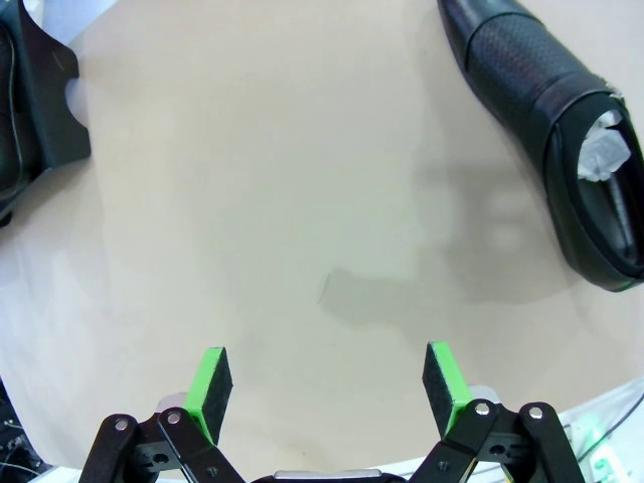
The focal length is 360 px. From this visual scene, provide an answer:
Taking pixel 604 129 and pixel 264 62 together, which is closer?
pixel 604 129

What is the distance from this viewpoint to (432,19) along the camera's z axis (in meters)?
0.257

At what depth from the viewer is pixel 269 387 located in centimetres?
32.3

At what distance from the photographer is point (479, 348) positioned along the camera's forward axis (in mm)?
274

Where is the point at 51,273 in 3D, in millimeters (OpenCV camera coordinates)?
(-357, 31, 389)

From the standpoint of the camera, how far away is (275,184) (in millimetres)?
303

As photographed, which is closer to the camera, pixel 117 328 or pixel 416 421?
pixel 416 421

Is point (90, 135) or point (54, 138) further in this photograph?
point (90, 135)

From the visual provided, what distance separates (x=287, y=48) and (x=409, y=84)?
4.41 inches

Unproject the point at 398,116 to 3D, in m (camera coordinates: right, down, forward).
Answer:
(0.061, -0.106, 0.273)

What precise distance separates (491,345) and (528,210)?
0.113m

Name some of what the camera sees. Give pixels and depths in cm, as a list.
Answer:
- stand (39,91): 28.2 cm

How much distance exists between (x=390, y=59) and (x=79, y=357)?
49.3cm

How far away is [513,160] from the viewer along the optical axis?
25.5cm

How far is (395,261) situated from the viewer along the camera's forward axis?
285 mm

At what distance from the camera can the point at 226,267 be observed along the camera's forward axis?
32.1cm

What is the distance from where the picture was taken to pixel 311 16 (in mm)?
281

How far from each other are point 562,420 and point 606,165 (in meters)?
0.371
